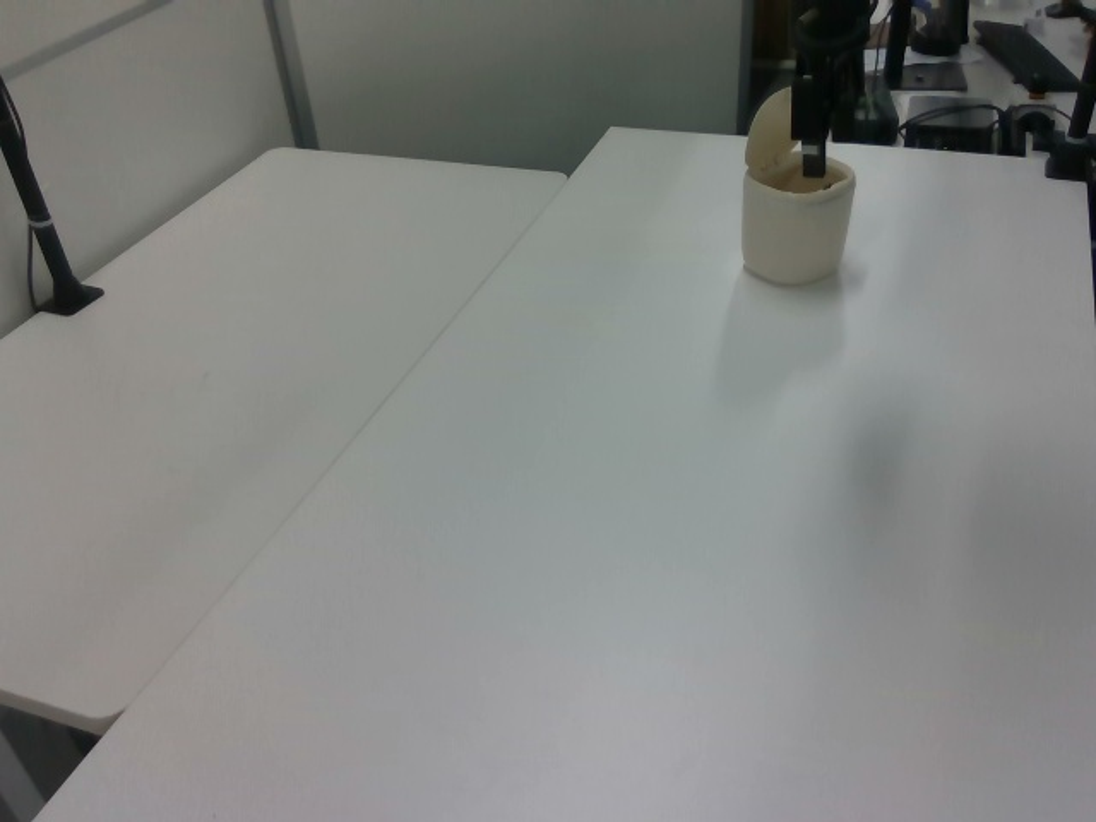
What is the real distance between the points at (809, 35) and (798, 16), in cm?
2.0
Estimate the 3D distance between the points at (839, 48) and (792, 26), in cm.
5.2
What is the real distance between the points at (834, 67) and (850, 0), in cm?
6.1
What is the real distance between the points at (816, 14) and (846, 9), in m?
0.028
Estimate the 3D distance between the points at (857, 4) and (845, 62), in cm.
7.4
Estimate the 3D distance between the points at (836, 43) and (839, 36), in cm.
0.7
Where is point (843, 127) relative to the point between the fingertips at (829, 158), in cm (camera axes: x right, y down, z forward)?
2.0, -3.7, 2.0
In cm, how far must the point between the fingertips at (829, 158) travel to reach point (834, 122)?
4.9
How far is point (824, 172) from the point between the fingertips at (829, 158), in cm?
5.1
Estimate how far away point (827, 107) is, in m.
0.997
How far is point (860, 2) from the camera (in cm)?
95.2
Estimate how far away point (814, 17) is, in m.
0.962
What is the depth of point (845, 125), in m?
1.083
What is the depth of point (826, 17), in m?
0.954
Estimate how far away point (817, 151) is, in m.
1.007
